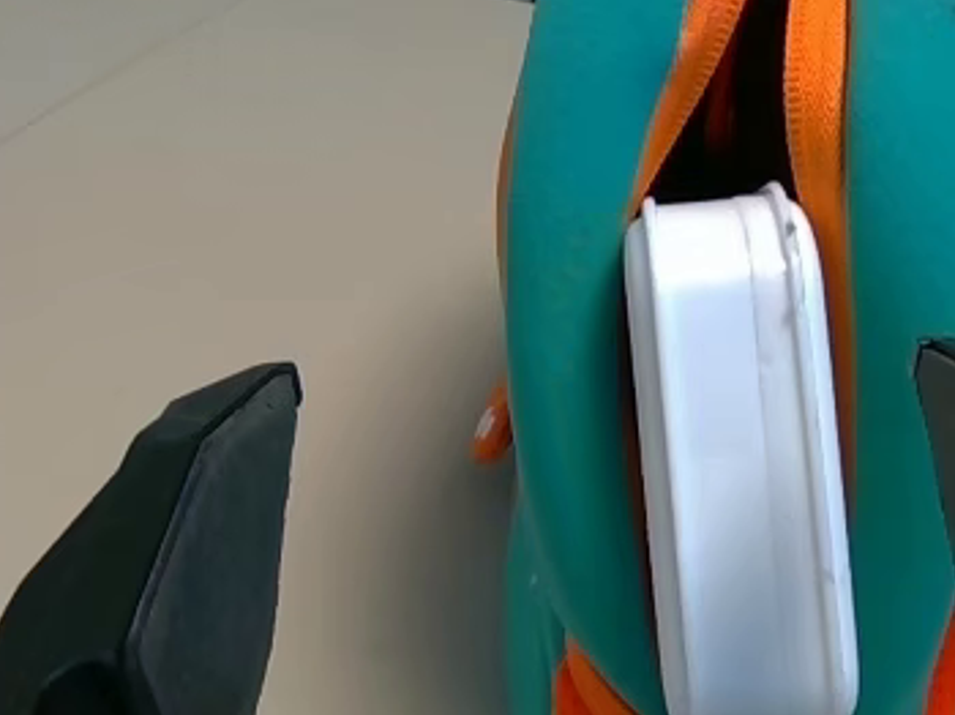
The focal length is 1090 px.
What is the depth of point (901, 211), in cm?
15.2
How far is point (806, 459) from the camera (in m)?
0.16
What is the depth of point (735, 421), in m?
0.16
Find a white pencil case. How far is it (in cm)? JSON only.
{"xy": [746, 457], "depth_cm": 15.7}
